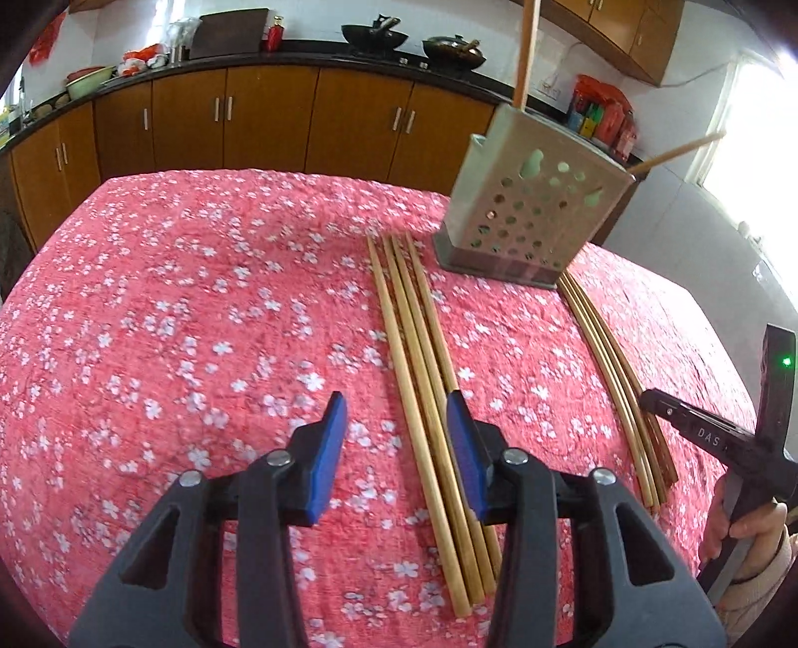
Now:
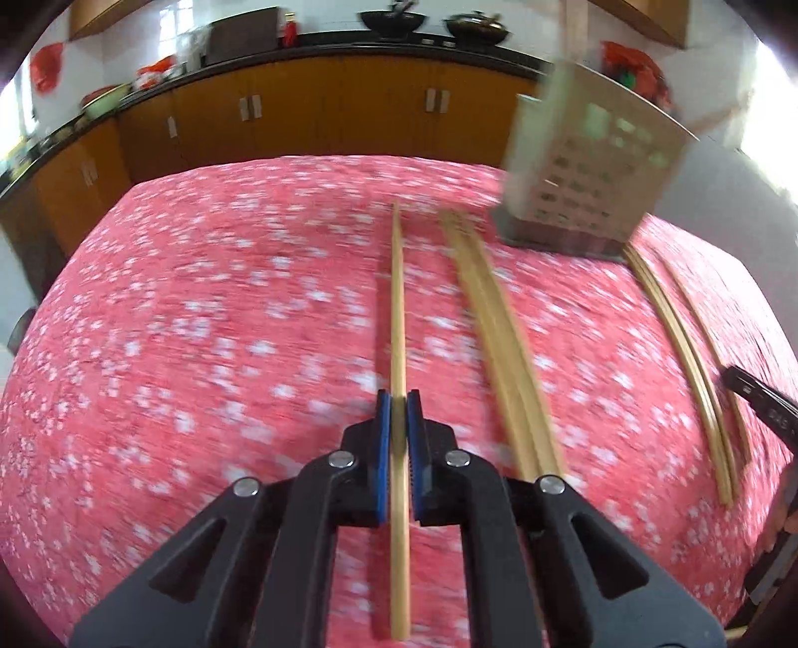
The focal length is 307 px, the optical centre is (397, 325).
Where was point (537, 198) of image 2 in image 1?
[473, 229]
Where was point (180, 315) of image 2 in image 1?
[150, 313]
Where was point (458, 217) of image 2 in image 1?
[402, 242]
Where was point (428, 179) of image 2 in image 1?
[379, 204]
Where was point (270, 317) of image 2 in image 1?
[230, 321]
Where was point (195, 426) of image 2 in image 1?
[162, 413]
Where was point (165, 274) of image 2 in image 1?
[136, 273]
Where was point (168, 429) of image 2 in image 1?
[137, 415]
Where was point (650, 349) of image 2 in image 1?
[572, 367]
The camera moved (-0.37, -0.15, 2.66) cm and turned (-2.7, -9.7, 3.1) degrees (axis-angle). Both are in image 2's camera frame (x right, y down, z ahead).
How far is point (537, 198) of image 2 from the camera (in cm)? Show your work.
Match in image 1: (473, 229)
Lens distortion: too large to triangulate
Estimated depth: about 18.2 cm
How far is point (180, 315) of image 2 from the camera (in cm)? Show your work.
Match in image 1: (150, 313)
Lens distortion: too large to triangulate
Estimated depth: about 15.0 cm
